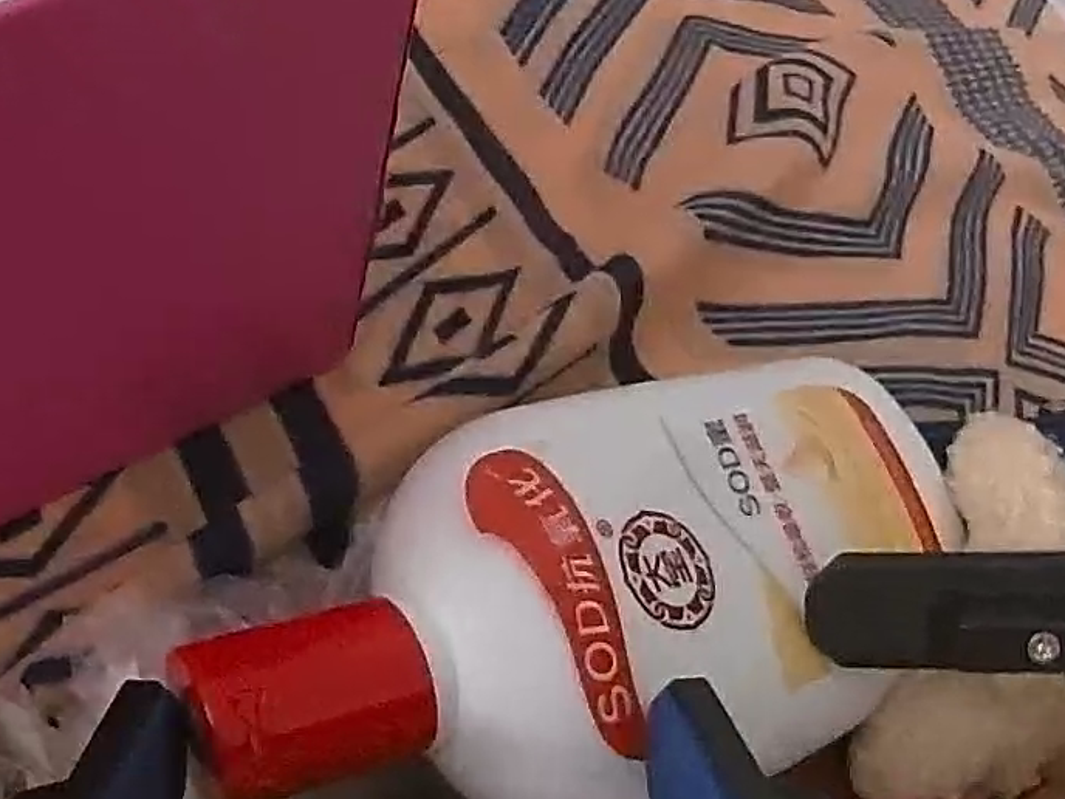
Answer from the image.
Turn the photo upside down with a half-turn. Is the white SOD lotion bottle at (x=660, y=558) then to the left or right of the red cap at (x=296, y=705)?
Options: left | right
Answer:
left
If the left and right halves of the photo were swapped, would the red cap at (x=296, y=705) end up in the left half?
Options: yes | no
Answer:
no
